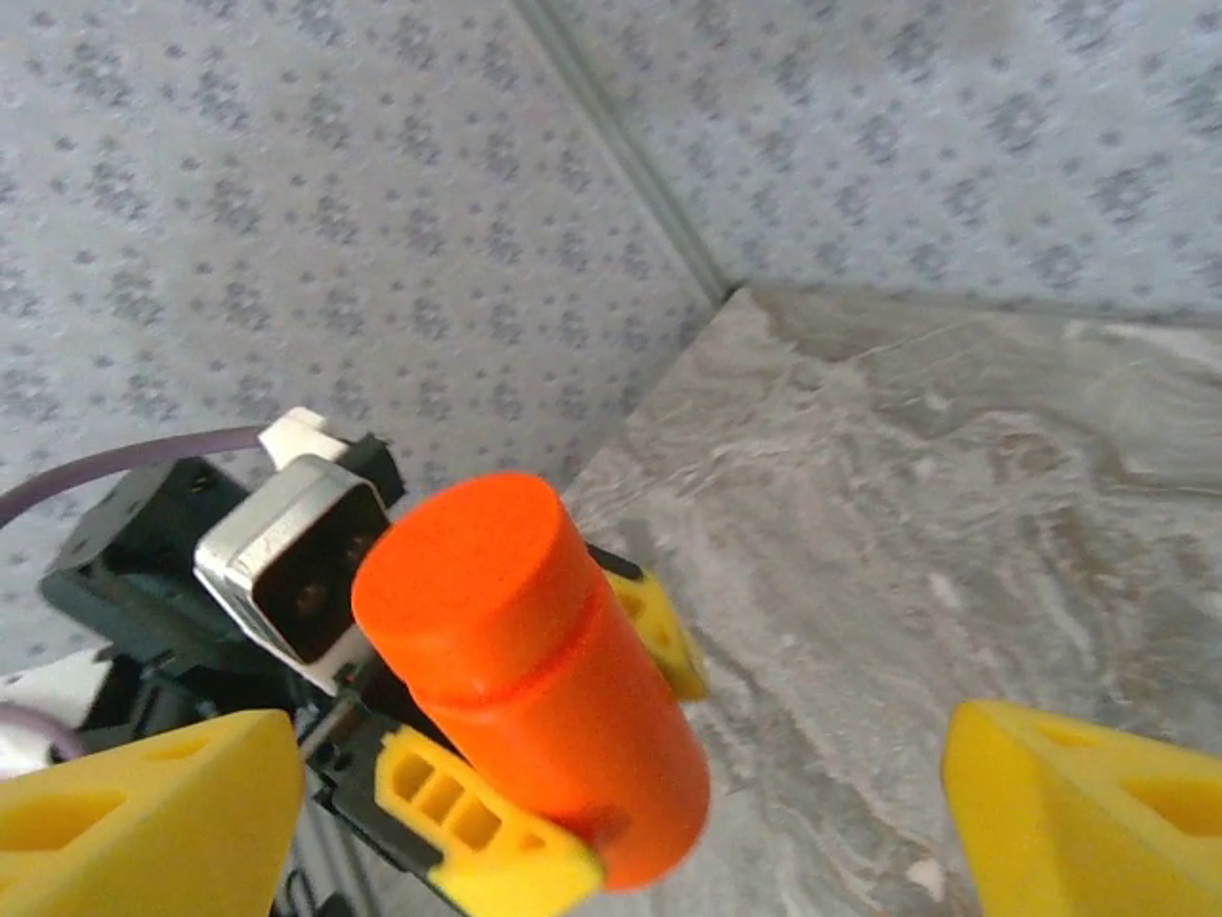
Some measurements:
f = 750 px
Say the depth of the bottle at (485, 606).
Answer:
14.2 cm.
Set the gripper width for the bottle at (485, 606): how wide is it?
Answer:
4.7 cm.
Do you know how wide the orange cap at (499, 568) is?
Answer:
4.6 cm.
